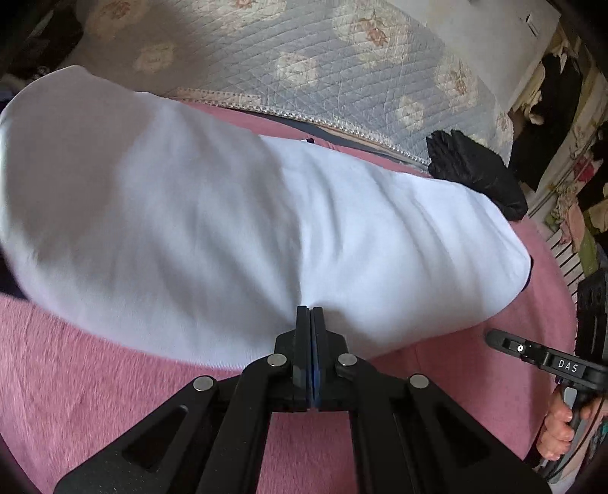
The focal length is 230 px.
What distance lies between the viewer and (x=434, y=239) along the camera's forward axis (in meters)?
0.206

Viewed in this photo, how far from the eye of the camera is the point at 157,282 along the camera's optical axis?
94 millimetres

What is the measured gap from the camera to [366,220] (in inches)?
7.17

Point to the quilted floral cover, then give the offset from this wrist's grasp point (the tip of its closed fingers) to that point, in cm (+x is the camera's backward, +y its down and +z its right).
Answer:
(323,76), offset (-24.7, -39.7, 4.3)

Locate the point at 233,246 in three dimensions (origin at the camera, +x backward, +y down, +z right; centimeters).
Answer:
(-12.2, -0.4, -3.7)

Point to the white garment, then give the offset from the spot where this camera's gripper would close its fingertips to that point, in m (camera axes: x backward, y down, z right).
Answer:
(236, 228), offset (0.004, -0.049, -0.037)

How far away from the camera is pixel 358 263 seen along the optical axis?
158mm

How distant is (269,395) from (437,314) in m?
0.149

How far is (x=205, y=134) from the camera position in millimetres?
149

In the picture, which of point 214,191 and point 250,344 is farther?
point 214,191

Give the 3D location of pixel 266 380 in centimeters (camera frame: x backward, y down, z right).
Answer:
(-6.9, 4.2, -1.2)

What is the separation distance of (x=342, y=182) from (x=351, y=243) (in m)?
0.073

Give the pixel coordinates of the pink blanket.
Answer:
[76, 388]

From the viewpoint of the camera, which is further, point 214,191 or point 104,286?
point 214,191

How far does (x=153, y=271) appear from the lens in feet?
0.312

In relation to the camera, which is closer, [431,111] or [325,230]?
[325,230]

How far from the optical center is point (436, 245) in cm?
20.1

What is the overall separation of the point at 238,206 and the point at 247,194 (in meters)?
0.014

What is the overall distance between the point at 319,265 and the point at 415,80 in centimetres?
56.7

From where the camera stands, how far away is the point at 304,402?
0.067 metres
